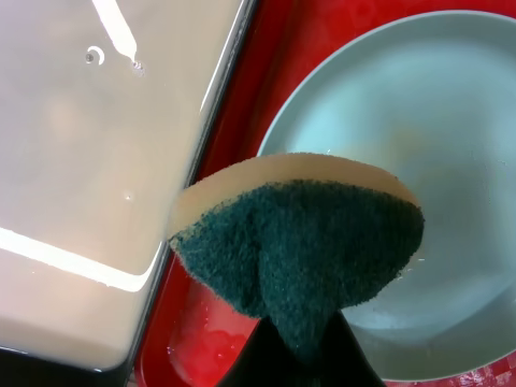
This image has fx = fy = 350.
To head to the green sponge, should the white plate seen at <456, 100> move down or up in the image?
down

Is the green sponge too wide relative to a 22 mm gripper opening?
yes

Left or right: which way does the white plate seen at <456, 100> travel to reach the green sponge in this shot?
left

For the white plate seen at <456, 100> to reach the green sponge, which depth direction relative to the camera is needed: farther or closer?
closer

